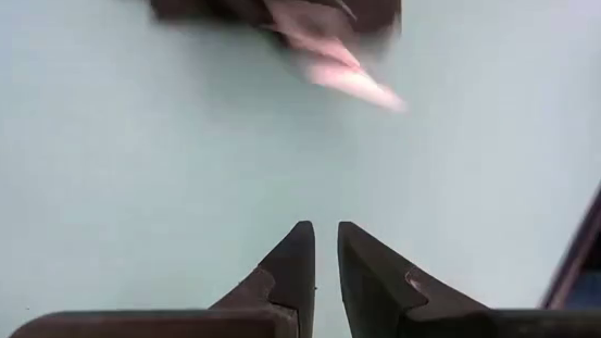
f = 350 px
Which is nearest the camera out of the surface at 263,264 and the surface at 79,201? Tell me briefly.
The surface at 263,264 is in front.
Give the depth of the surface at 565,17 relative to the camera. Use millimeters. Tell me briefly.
Roughly 279 mm.
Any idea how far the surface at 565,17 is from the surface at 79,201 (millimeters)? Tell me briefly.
About 361 mm apart.
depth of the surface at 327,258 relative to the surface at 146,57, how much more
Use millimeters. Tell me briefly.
Roughly 42 mm.
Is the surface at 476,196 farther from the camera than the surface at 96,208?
yes
